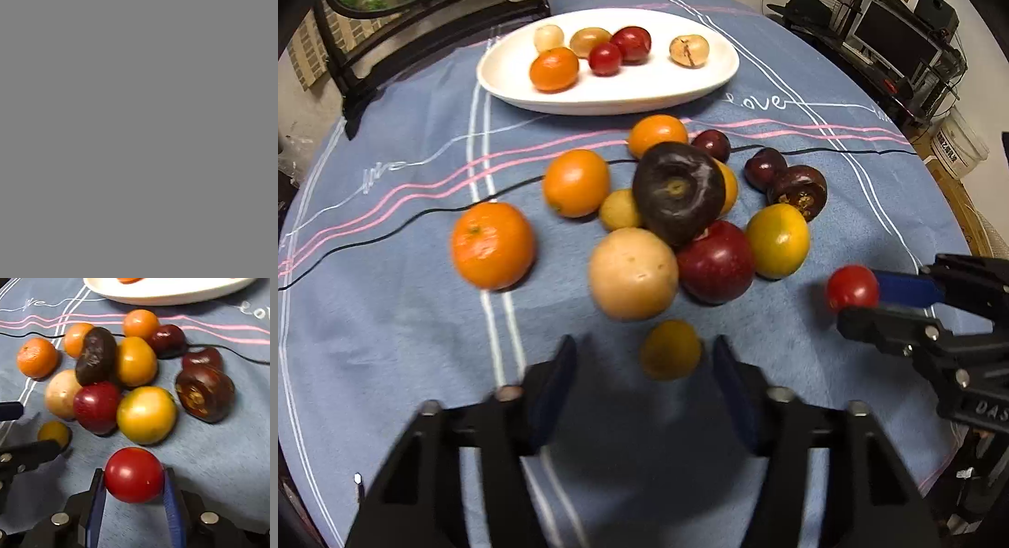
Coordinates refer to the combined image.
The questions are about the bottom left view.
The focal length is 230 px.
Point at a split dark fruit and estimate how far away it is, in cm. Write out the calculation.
Position in the image: (205, 394)
Opposite edges: (175, 380), (231, 404)
Apparent size = √((231 − 175)² + (404 − 380)²) = 61 px
Actual size ≈ 4.1 cm
Depth = focal length × actual size ÷ apparent size = 230 × 4.1 ÷ 61 = 15.5 cm
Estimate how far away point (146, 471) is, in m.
0.11
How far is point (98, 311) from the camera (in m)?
0.27
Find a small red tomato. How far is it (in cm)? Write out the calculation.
Position in the image: (134, 475)
Opposite edges: (104, 475), (164, 475)
Apparent size = 164 − 104 = 60 px
Actual size ≈ 3.1 cm
Depth = focal length × actual size ÷ apparent size = 230 × 3.1 ÷ 60 = 11.9 cm
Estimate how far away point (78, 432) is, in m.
0.19
